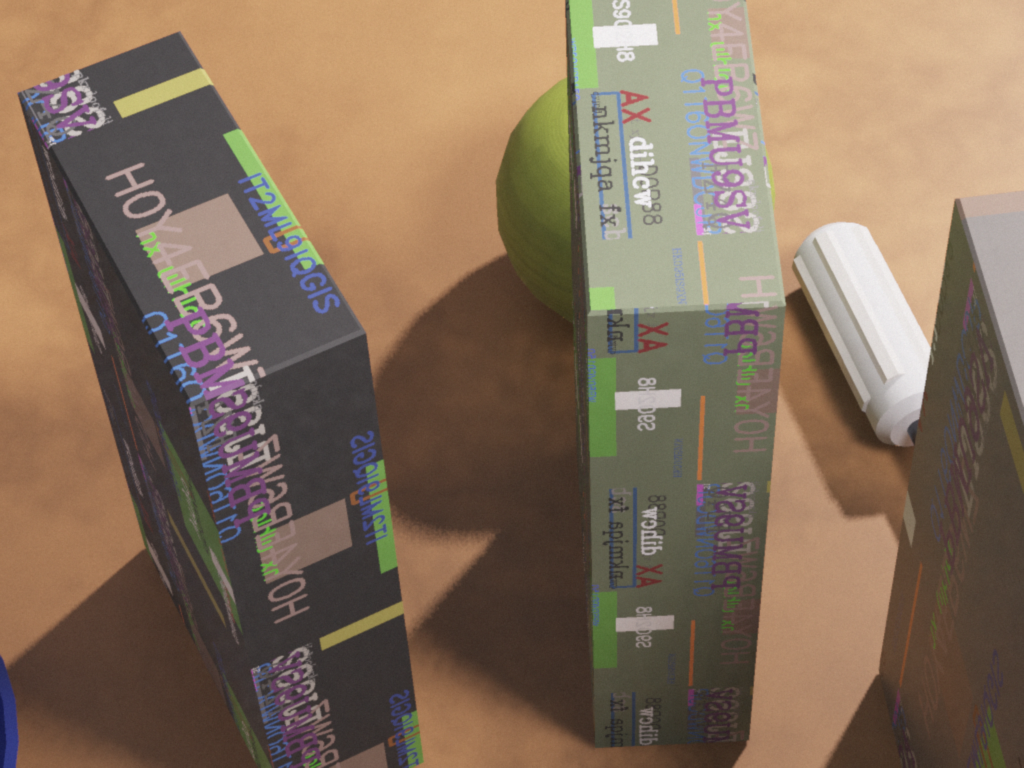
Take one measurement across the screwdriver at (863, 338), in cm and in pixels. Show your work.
Physical size ≈ 2.4 cm
Edge pixels: (834, 353), (912, 314)
Apparent size = √((912 - 834)² + (353 - 314)²) = 87 px
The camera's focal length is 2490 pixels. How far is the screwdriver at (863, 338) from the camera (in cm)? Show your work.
Depth = focal length · physical size / apparent size = 2490 · 2.4 / 87 = 68.7 cm
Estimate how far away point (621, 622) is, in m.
0.586
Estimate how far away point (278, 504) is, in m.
0.520
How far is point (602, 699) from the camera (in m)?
0.614
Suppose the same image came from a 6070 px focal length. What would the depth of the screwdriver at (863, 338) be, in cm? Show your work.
Depth = focal length · physical size / apparent size = 6070 · 2.4 / 87 = 167.4 cm
